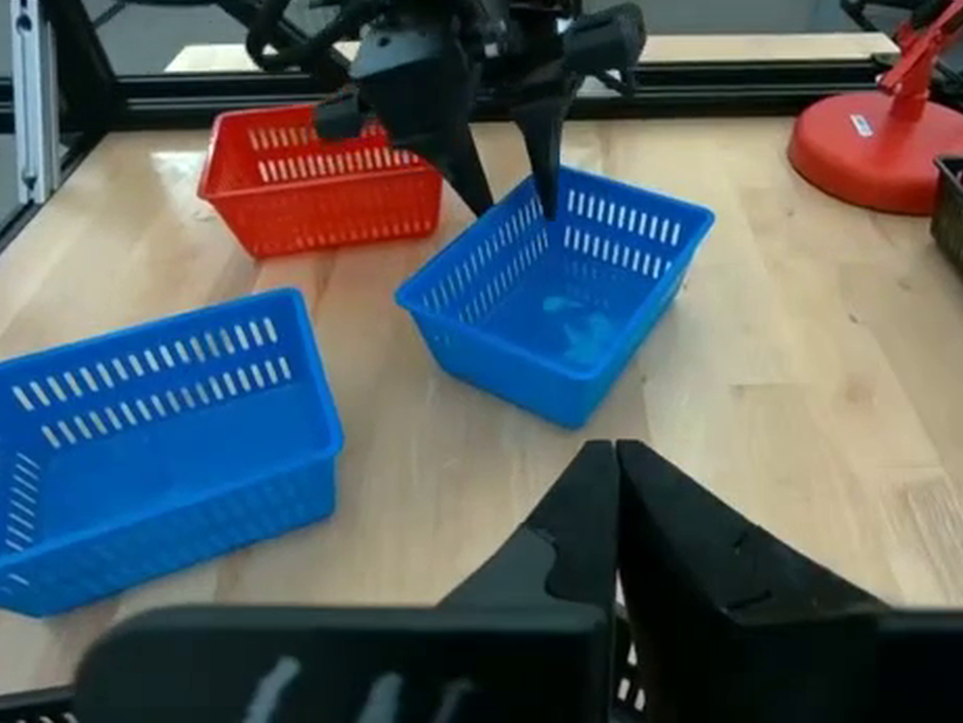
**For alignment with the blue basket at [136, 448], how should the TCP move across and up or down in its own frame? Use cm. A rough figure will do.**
21 centimetres to the left / 10 centimetres down

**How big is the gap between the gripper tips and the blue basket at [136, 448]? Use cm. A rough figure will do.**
about 31 centimetres

